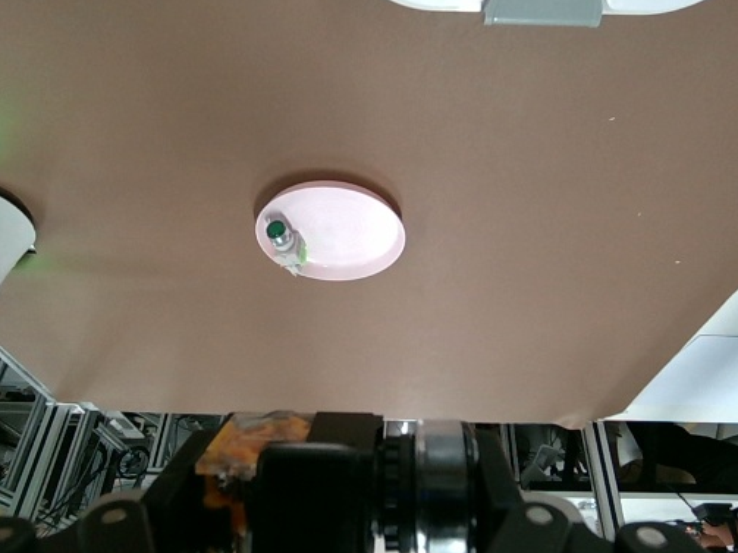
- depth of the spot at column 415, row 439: 5.5 in.
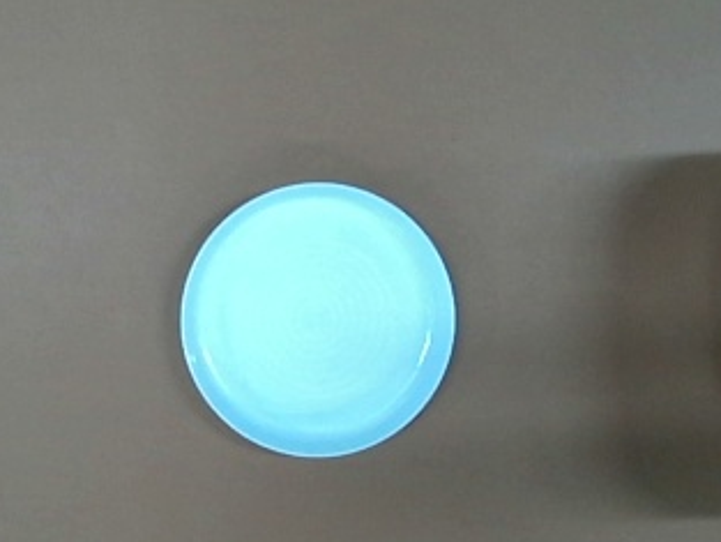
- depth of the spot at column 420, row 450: 25.0 in.
